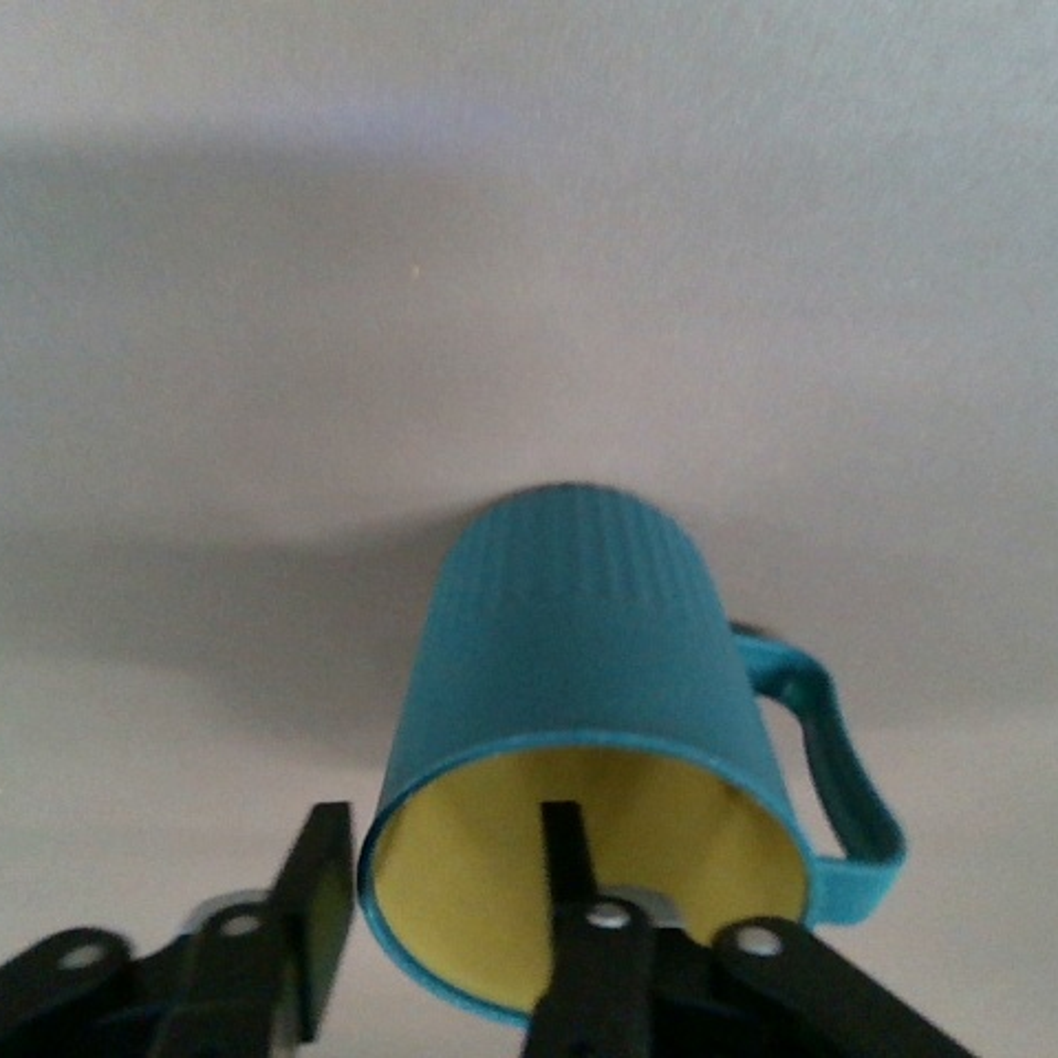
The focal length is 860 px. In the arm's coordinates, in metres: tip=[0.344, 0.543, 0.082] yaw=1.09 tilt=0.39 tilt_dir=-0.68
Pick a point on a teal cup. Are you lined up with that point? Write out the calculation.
Teal cup: pixel (589, 677)
Spot straight below the gripper: (485, 599)
Error right in the image ~ 0.025 m
Error up in the image ~ 0.038 m (measured in the arm's xy plane; from this camera angle, the point appears below the landing spot)
Image right, in the arm's axes = (cos(yaw), sin(yaw)) = (cos(1.09), sin(1.09)) = (0.462, 0.887)
Image up, in the arm's axes = (-sin(yaw), cos(yaw)) = (-0.887, 0.462)
Move = error right * image right + error up * image up = 0.025 * (0.462, 0.887) + 0.038 * (-0.887, 0.462) = (-0.022, 0.040) m
Goal = tip + move = (0.344, 0.543) + (-0.022, 0.040) = (0.322, 0.583) m
Distance to move = sqrt((-0.022)**2 + 0.040**2) = 0.046 m
Lined up (within 0.02 m)? 0.046 >= 0.02, so no
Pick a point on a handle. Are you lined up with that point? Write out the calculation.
Handle: pixel (785, 673)
Spot straight below the gripper: (485, 599)
Error right in the image ~ 0.082 m
Error up in the image ~ -0.015 m
Image right, in the arm's axes = (cos(yaw), sin(yaw)) = (cos(1.09), sin(1.09)) = (0.462, 0.887)
Image up, in the arm's axes = (-sin(yaw), cos(yaw)) = (-0.887, 0.462)
Move = error right * image right + error up * image up = 0.082 * (0.462, 0.887) + (-0.015) * (-0.887, 0.462) = (0.051, 0.066) m
Goal = tip + move = (0.344, 0.543) + (0.051, 0.066) = (0.395, 0.609) m
Distance to move = sqrt(0.051**2 + 0.066**2) = 0.083 m
Lined up (within 0.02 m)? 0.083 >= 0.02, so no
